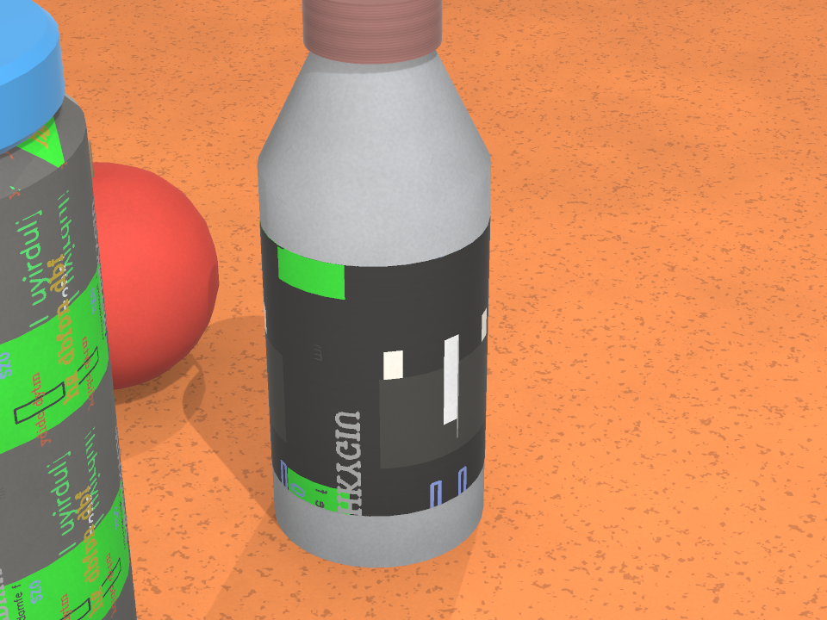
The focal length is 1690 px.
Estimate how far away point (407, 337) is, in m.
0.37
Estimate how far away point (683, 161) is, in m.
0.61
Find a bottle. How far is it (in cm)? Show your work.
Location: (376, 290)
Endpoints: (263, 283), (488, 283)
Apparent span = 488 - 263 = 225 px
Physical span ≈ 5.1 cm
Distance = focal length · physical span / apparent span = 1690 · 5.1 / 225 = 38.3 cm
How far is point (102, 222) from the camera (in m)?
0.44
